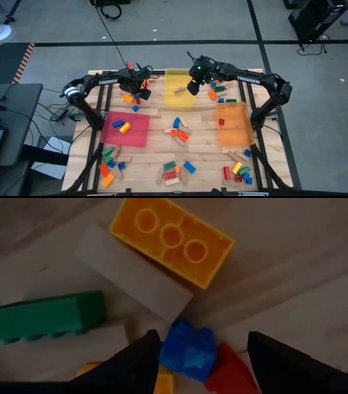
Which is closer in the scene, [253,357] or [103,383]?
[103,383]

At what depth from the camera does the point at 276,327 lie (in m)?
0.140

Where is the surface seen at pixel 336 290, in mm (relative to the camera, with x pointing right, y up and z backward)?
(108, 4, -131)

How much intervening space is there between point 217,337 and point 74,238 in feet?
0.393

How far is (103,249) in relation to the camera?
0.130 metres

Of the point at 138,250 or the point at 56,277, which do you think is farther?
the point at 56,277

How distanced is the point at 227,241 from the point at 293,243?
5.0cm

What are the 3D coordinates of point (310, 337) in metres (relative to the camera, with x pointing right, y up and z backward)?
(0.096, -0.029, -0.138)

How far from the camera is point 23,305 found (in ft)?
0.422

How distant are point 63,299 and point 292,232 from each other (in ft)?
0.481

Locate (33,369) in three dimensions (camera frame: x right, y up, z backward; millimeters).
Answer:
(-113, -59, -172)

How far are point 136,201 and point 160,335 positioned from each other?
88 mm

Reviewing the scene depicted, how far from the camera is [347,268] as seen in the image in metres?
0.127

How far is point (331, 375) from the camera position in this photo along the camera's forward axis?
0.190 ft

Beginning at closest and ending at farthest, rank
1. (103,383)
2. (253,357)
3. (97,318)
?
1. (103,383)
2. (253,357)
3. (97,318)

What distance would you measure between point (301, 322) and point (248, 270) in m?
0.052

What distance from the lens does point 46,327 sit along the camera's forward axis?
0.422 feet

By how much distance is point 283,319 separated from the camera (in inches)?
5.46

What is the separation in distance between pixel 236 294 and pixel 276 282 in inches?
1.06

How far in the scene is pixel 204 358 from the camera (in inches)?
4.62

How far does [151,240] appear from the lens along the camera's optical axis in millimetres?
121

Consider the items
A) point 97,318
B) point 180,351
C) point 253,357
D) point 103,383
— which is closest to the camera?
point 103,383

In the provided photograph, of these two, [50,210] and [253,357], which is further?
[50,210]
